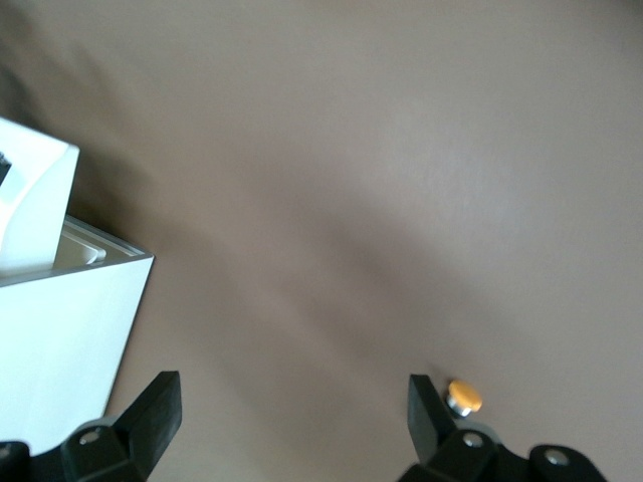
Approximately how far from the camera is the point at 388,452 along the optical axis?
0.489 metres

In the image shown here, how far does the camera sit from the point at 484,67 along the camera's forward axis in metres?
0.417

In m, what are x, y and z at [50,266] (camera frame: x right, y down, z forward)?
(-0.278, 0.024, 0.392)

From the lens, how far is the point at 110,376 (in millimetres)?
551

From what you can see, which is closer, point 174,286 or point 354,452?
point 354,452

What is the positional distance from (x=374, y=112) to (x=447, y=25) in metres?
0.120

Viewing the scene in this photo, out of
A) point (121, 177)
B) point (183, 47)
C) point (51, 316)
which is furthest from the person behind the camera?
point (121, 177)

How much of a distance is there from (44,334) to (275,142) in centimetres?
32.9

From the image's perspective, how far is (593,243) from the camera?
41.0cm

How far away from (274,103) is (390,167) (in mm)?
162

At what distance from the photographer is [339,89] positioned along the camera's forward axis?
456 mm

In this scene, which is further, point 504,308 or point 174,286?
point 174,286

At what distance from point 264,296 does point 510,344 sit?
0.301 meters

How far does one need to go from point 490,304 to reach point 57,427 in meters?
0.552

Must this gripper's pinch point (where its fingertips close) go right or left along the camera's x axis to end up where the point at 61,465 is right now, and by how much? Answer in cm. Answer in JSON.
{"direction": "left", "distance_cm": 6.0}

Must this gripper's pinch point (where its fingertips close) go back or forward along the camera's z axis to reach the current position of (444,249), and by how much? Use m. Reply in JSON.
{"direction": "forward", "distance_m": 0.283}

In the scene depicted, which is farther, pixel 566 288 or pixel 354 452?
pixel 354 452

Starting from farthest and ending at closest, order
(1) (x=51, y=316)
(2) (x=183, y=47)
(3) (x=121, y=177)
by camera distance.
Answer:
(3) (x=121, y=177) > (2) (x=183, y=47) > (1) (x=51, y=316)

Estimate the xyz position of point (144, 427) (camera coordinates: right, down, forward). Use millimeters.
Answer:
(-55, 57, 119)

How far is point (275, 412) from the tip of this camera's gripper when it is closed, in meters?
0.398

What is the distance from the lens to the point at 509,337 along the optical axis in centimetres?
44.0

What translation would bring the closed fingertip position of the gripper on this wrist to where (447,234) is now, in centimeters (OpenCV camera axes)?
(15.2, -6.9, 28.1)

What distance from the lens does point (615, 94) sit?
15.42 inches

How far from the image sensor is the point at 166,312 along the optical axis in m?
0.544

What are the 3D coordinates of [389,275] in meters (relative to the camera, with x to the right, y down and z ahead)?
(0.078, 0.040, 0.465)

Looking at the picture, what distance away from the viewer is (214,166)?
0.504 meters

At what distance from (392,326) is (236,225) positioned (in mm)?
235
